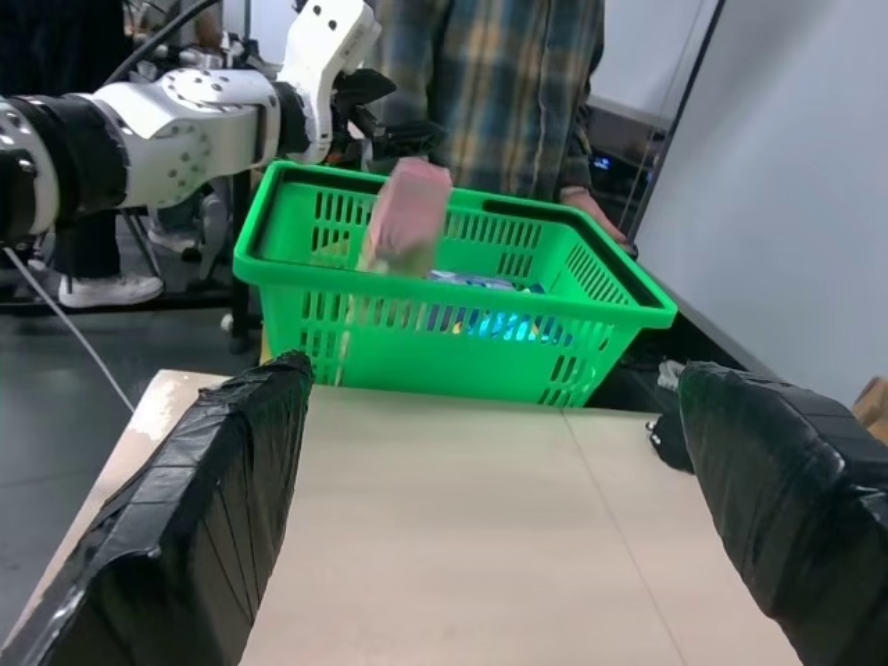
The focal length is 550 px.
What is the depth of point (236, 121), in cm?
33.0
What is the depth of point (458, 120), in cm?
79.8
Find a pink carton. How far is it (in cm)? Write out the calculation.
Position in the image: (405, 217)
Opposite edges: (394, 274), (423, 158)
Size in pixels = sqrt((423 - 394)^2 + (274 - 158)^2) = 120 px
Real size ≈ 10.4 cm
Distance = focal length * real size / size in pixels = 550 * 10.4 / 120 = 47.7 cm
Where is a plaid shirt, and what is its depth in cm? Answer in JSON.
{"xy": [493, 82], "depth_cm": 78.7}
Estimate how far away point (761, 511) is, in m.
0.075
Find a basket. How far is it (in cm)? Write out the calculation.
Position in the image: (444, 312)
Opposite edges: (234, 260), (645, 329)
Size in pixels = sqrt((645 - 234)^2 + (329 - 260)^2) = 417 px
Real size ≈ 37.5 cm
Distance = focal length * real size / size in pixels = 550 * 37.5 / 417 = 49.5 cm
